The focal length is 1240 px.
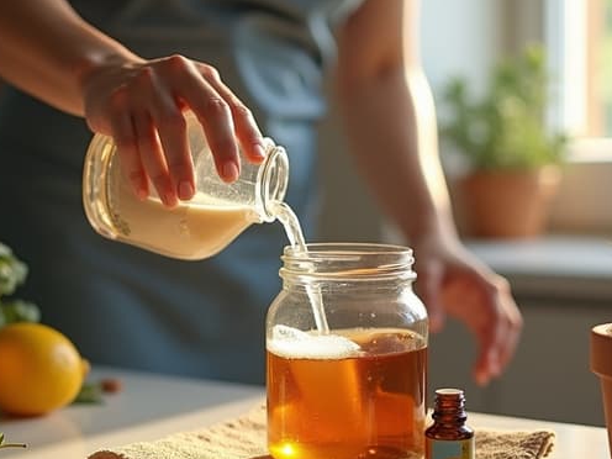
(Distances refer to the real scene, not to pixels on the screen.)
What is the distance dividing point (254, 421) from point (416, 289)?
17.9 inches

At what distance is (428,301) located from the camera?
147cm

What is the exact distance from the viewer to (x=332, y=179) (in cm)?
259

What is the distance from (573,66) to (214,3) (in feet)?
4.56

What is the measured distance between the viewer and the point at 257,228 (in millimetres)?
1670

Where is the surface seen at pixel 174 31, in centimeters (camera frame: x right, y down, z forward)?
(-17, -25, 159)

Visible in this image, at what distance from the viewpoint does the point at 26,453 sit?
40.5 inches

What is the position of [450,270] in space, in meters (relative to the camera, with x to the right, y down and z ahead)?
(0.17, 0.05, 1.49)

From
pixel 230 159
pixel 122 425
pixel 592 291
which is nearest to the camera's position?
pixel 230 159

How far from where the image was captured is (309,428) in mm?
924

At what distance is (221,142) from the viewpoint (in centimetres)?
89

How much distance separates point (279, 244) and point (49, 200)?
1.08ft

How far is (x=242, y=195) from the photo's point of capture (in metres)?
0.98

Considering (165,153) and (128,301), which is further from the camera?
(128,301)

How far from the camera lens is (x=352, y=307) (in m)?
0.95

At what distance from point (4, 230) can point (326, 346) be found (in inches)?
30.2

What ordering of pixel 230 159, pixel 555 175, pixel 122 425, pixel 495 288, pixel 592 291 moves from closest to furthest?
pixel 230 159
pixel 122 425
pixel 495 288
pixel 592 291
pixel 555 175

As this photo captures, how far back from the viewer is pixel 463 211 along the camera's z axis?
2681mm

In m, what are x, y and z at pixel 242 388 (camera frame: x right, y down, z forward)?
(-0.07, 0.17, 1.33)

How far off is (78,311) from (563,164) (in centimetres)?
135

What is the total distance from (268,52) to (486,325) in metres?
0.49

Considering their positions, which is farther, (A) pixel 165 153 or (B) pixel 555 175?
(B) pixel 555 175

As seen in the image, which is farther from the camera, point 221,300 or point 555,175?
point 555,175
